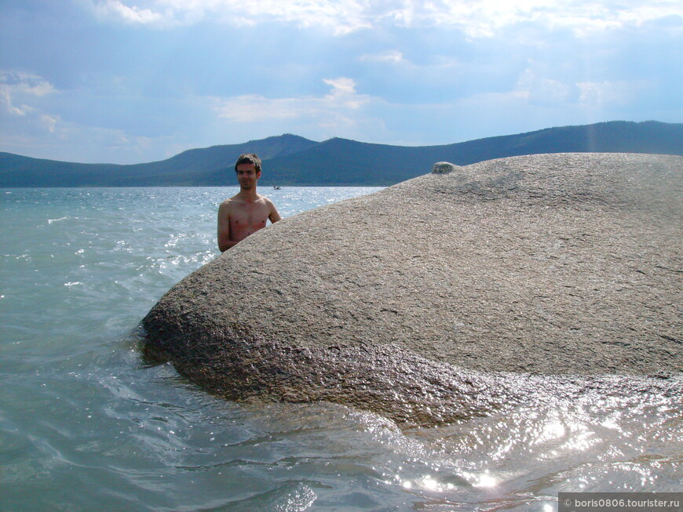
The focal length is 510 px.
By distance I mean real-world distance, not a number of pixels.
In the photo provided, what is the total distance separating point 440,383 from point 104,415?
1571mm

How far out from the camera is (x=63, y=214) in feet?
60.6

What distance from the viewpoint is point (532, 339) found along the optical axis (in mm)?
2416

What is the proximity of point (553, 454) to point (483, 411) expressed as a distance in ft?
1.03

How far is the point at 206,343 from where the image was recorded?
8.93ft

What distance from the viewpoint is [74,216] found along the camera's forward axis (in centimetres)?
1788

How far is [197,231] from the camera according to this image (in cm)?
1209

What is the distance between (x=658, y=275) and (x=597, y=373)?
940 mm

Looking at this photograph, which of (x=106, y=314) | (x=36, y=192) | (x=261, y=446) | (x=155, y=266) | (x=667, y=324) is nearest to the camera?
(x=261, y=446)

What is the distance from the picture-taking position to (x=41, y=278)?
6.09m

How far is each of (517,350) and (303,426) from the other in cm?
103

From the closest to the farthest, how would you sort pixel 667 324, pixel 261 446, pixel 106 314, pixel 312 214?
pixel 261 446
pixel 667 324
pixel 312 214
pixel 106 314

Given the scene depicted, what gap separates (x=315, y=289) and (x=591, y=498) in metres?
1.60

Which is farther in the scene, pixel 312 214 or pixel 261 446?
pixel 312 214

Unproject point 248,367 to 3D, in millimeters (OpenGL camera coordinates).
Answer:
(-453, -543, -2506)

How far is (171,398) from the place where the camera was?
252 cm

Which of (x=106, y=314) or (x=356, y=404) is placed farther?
(x=106, y=314)

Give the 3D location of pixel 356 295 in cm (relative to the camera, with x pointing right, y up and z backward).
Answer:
(8, -21, -271)

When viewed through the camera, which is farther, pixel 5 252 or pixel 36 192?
pixel 36 192

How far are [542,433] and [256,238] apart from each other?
220 cm

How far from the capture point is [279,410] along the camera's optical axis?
89.4 inches

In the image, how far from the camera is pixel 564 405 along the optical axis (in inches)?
84.2

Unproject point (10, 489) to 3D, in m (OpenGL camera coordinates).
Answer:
(-1.19, -0.84, -1.86)
